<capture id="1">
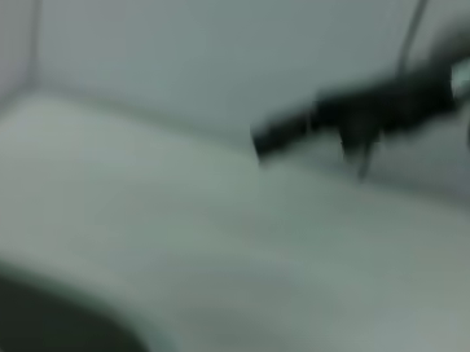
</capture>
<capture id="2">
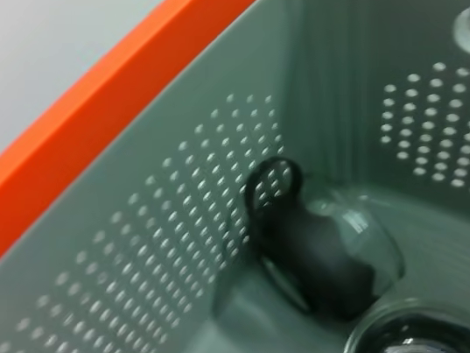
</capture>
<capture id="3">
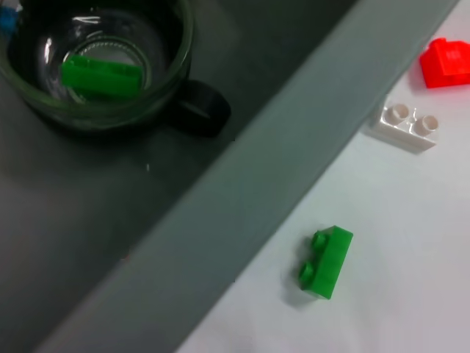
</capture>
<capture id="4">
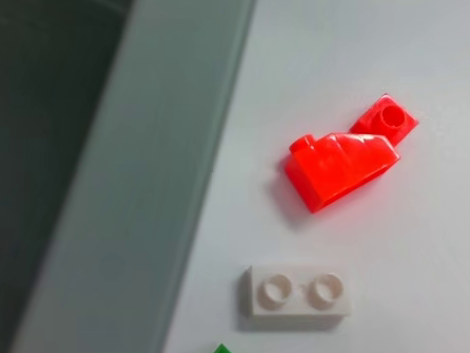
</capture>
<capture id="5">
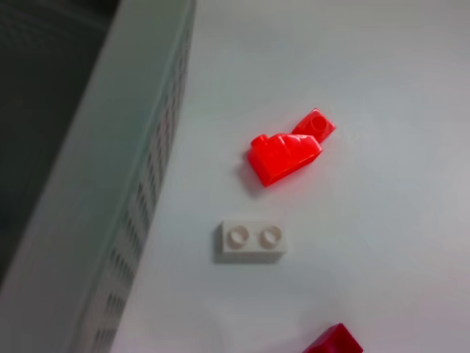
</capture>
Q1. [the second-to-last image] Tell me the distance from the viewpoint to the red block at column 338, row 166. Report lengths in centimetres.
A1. 21 centimetres.

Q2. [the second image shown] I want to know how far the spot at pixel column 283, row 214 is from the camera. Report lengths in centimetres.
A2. 27 centimetres.

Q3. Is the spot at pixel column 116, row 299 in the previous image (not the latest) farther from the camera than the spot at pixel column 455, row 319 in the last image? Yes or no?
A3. No.

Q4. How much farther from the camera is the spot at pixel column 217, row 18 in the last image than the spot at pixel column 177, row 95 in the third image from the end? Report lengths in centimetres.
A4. 8 centimetres.

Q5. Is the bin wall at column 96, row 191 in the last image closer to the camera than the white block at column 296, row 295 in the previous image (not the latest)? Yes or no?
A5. Yes.

